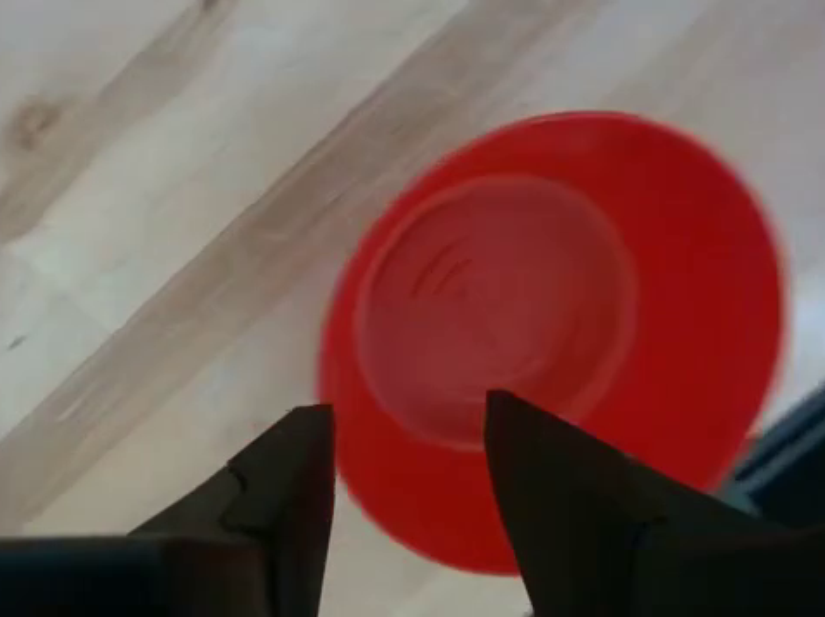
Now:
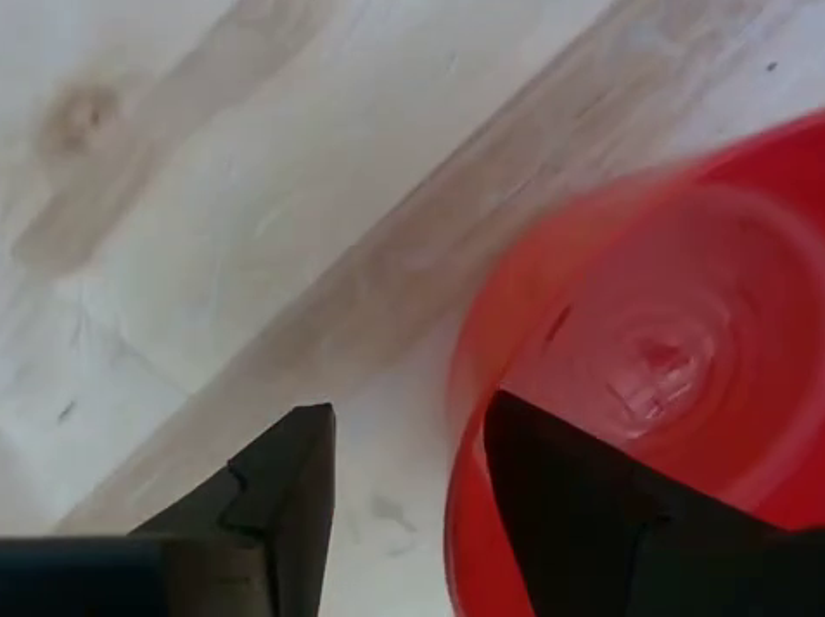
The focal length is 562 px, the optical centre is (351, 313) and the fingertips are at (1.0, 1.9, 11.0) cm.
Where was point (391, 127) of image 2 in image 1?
[256, 138]
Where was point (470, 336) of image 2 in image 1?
[325, 292]
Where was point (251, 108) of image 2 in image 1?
[157, 120]
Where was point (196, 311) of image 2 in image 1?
[116, 268]
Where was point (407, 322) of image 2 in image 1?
[274, 281]
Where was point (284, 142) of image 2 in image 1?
[180, 146]
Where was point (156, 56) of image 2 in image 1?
[89, 81]
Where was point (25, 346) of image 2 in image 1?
out of view
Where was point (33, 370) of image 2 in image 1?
out of view
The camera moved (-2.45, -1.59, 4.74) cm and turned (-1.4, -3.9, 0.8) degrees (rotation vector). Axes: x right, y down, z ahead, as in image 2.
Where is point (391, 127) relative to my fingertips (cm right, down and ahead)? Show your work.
Match in image 1: (256, 138)
Lens distortion: small
Corrected for the turn = (256, 138) rotated by (1.4, 3.9, -0.8) degrees = (292, 126)
Disparity in x = 292 - 391 = -99 px
Pixels from centre = 292 - 351 = -59 px
Depth = (focal length × move right - pixels from centre × move ahead) / disparity = (562 × (-2.45) - (-59) × 4.74) / (-99) = (-1376.9 - (-279.66)) / (-99) = -1097.24 / (-99) = 11.1 cm
Right of the camera = (x - centre x) × depth / focal length = (391 - 351) × 11.1 / 562 = 0.8 cm
Down from the camera = (y - centre y) × depth / focal length = (127 - 313) × 11.1 / 562 = -3.7 cm
From the fingertips = (right, down, depth) - fingertips = (0.8, -3.7, 11.1) - (1.0, 1.9, 11.0) = (-0.2, -5.6, 0.1) cm
Between the fingers? no
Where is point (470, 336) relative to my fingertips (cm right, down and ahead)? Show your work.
Match in image 1: (325, 292)
Lens distortion: small
Corrected for the turn = (325, 292) rotated by (1.4, 3.9, -0.8) degrees = (363, 278)
Disparity in x = 363 - 470 = -107 px
Pixels from centre = 363 - 351 = 12 px
Depth = (focal length × move right - pixels from centre × move ahead) / disparity = (562 × (-2.45) - 12 × 4.74) / (-107) = (-1376.9 - 56.88) / (-107) = -1433.78 / (-107) = 13.4 cm
Right of the camera = (x - centre x) × depth / focal length = (470 - 351) × 13.4 / 562 = 2.8 cm
Down from the camera = (y - centre y) × depth / focal length = (336 - 313) × 13.4 / 562 = 0.5 cm
From the fingertips = (right, down, depth) - fingertips = (2.8, 0.5, 13.4) - (1.0, 1.9, 11.0) = (1.8, -1.4, 2.4) cm
Between the fingers? no
